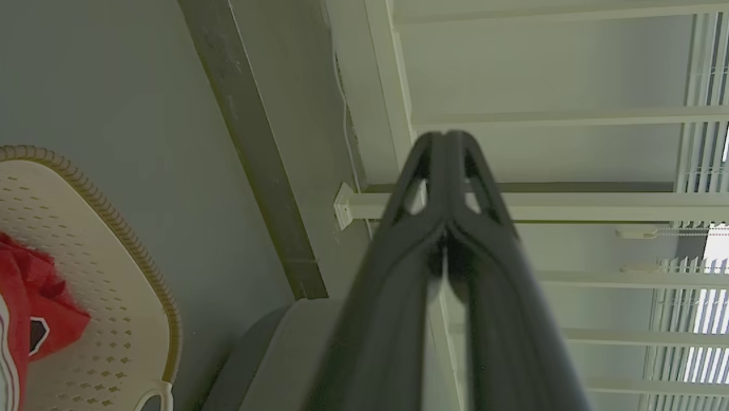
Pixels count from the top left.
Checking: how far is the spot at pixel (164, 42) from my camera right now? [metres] 0.676 metres
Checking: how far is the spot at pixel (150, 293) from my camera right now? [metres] 0.512 metres
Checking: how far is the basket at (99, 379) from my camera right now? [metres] 0.521 metres
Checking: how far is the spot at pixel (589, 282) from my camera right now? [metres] 1.051 metres
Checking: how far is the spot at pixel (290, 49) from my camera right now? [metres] 0.851 metres
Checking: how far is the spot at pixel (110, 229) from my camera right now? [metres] 0.454 metres
